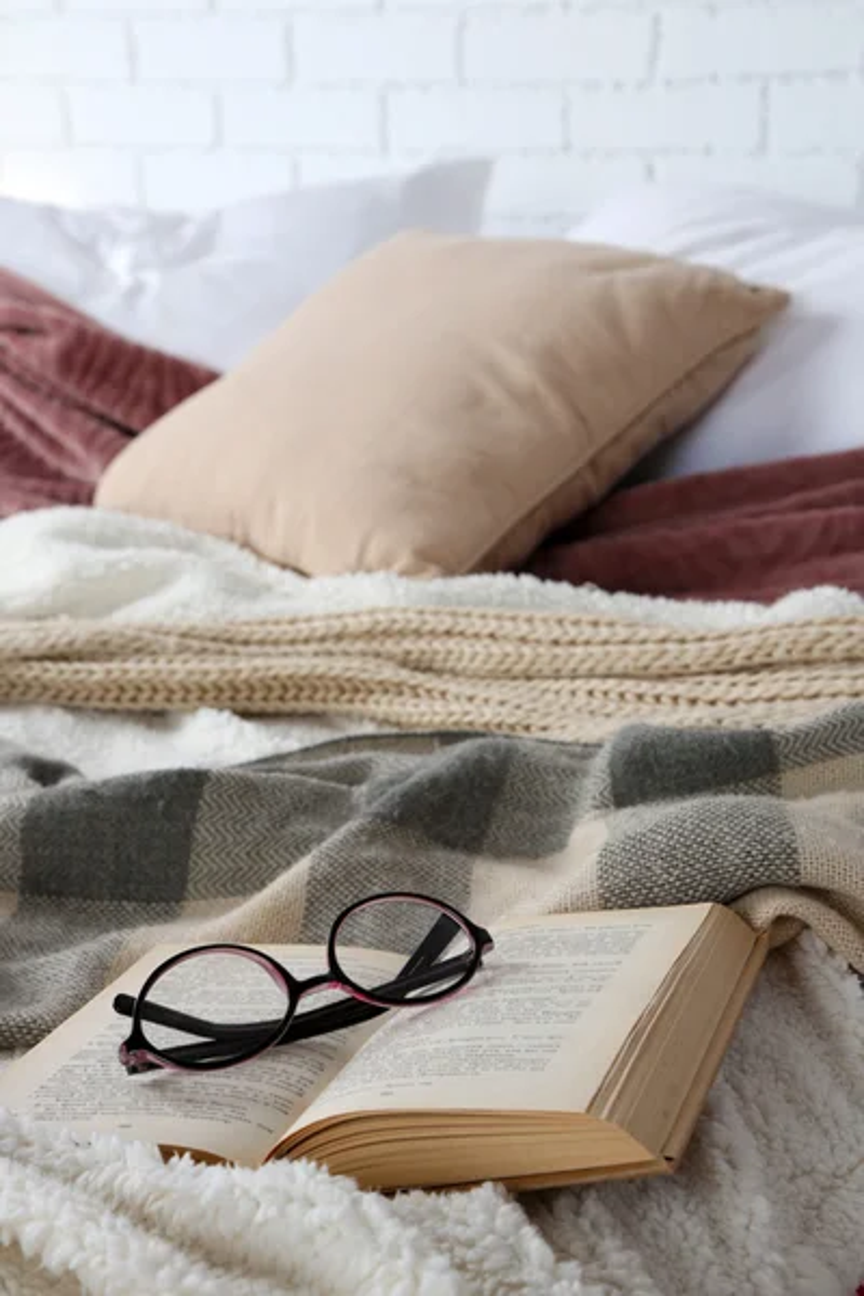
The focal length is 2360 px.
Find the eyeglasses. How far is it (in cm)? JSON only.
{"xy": [279, 992], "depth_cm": 87.7}
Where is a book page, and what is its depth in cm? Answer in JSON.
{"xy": [519, 1018], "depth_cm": 79.9}
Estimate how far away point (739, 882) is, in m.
0.892
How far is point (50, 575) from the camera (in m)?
1.395
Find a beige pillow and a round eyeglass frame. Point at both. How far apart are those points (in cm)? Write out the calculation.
Beige pillow: at (448, 402), depth ≈ 151.2 cm
Round eyeglass frame: at (292, 992), depth ≈ 84.4 cm
Gap in the image plane ≈ 28.6 cm
Depth gap = 151.2 - 84.4 = 66.8 cm
Distance = sqrt(gap in the image plane^2 + depth gap^2) = sqrt(28.6^2 + 66.8^2) = 72.7 cm
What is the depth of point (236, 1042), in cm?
83.9
